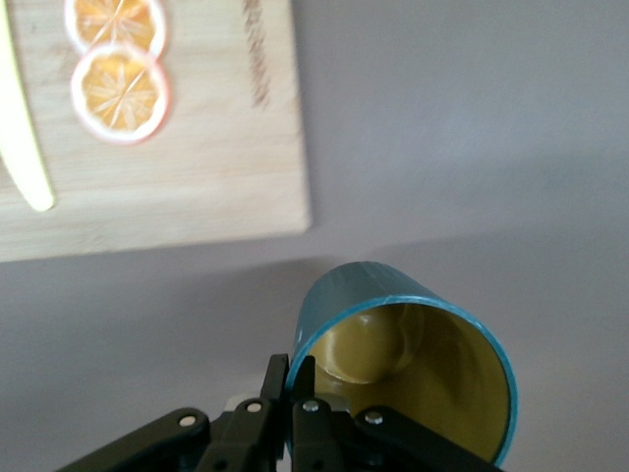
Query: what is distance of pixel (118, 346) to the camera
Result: 0.274 m
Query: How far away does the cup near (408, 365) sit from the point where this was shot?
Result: 0.215 m
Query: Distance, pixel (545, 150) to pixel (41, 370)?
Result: 0.404 m
